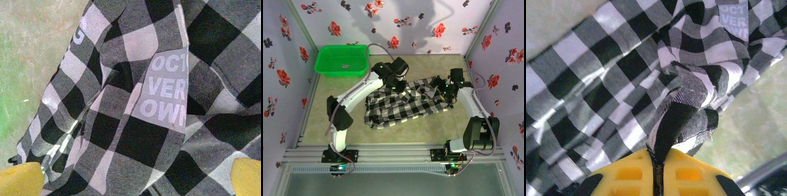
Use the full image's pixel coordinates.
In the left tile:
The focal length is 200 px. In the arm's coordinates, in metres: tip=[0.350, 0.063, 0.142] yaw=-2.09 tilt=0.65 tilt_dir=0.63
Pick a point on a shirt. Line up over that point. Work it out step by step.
Shirt: pixel (137, 142)
Where the gripper would land: (201, 114)
Error right in the picture ≈ -0.039 m
Error up in the picture ≈ -0.018 m
Picture right, in the arm's axes = (cos(yaw), sin(yaw)) = (cos(-2.09), sin(-2.09)) = (-0.496, -0.868)
Picture up, in the arm's axes = (-sin(yaw), cos(yaw)) = (0.868, -0.496)
Move = error right * picture right + error up * picture up = -0.039 * (-0.496, -0.868) + (-0.018) * (0.868, -0.496) = (0.004, 0.043) m
Target = tip + move = (0.350, 0.063) + (0.004, 0.043) = (0.354, 0.106) m
Length of the move = sqrt(0.004^2 + 0.043^2) = 0.043 m
Lined up before moving (within 0.02 m)? 0.043 >= 0.02, so no
